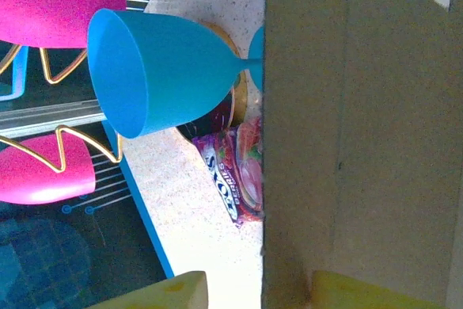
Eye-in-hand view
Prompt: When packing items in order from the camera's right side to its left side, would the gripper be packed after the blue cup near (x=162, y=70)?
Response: No

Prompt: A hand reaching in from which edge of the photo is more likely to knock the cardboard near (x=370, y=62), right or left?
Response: Right

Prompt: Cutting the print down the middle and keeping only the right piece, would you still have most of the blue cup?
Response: No

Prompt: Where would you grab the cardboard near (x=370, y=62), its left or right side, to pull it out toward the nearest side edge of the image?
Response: Right

